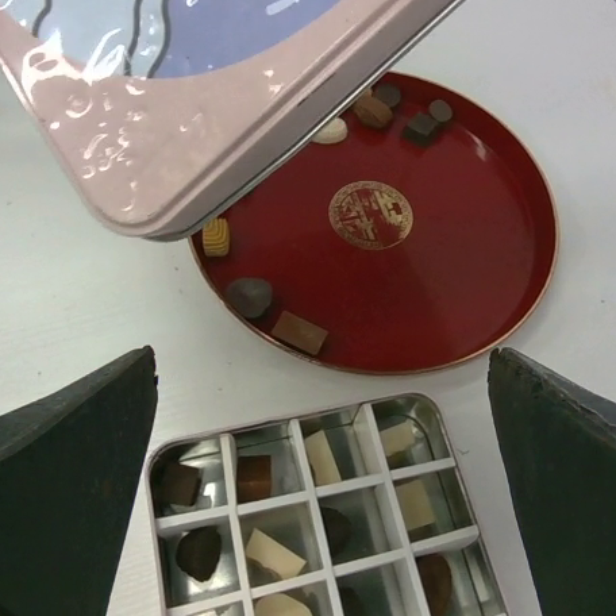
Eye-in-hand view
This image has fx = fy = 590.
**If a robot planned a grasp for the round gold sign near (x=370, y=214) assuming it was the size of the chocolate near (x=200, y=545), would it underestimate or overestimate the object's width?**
Underestimate

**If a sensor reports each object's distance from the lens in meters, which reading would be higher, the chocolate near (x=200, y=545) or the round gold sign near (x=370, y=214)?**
The round gold sign

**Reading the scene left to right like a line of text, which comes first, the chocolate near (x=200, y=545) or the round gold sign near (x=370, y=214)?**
The chocolate

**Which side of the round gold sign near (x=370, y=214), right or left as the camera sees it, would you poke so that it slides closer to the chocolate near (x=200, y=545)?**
Right

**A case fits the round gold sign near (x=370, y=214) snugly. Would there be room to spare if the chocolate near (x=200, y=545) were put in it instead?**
Yes

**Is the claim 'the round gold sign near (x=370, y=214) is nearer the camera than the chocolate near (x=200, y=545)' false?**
Yes

